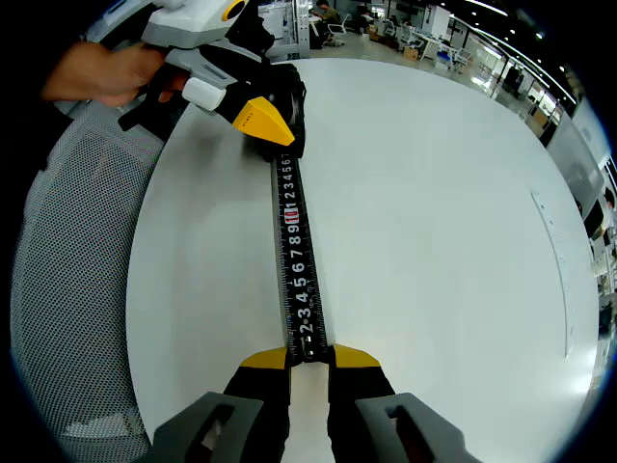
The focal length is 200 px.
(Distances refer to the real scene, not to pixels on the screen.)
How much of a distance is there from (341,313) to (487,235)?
0.16 metres

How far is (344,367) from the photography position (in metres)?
0.08

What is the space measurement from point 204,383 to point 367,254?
160 millimetres

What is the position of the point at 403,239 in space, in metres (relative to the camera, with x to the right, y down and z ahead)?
(0.072, -0.004, 0.149)

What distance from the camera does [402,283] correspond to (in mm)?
137

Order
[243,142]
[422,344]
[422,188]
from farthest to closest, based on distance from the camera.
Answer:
[243,142], [422,188], [422,344]

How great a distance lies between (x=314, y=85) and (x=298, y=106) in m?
0.14

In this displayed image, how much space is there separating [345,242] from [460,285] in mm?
104

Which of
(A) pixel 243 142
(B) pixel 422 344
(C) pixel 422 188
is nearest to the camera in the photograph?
(B) pixel 422 344

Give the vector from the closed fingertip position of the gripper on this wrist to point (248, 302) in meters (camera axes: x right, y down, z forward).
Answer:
(-0.049, -0.021, 0.010)

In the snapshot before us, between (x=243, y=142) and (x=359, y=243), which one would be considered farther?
(x=243, y=142)

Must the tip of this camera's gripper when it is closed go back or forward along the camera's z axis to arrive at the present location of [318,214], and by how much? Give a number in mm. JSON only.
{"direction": "forward", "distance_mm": 33}

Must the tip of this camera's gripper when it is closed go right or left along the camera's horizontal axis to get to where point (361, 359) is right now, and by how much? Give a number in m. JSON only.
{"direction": "right", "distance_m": 0.019}

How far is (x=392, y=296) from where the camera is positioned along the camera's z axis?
0.13 metres

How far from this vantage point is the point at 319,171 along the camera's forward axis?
0.17 meters

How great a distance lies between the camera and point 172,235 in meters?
0.16

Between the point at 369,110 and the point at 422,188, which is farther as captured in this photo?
the point at 369,110

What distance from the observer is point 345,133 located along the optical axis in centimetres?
19.3

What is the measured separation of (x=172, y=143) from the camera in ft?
0.69

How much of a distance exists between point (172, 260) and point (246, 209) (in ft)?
0.27

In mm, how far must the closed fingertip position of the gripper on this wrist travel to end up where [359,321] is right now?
30

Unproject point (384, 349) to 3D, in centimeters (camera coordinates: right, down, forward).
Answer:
(5.0, 7.2, 12.1)

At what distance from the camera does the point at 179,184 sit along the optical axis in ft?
0.59

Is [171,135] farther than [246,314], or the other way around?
[171,135]

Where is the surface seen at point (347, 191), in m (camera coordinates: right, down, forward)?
(0.030, -0.045, 0.165)

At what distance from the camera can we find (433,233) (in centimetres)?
14.9

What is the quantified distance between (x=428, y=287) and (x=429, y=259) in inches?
0.89
